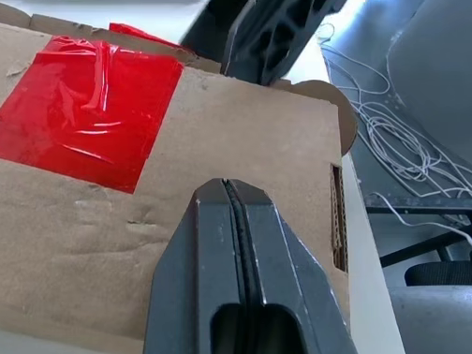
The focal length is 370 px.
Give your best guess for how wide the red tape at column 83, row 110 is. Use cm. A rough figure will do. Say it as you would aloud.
Five centimetres.
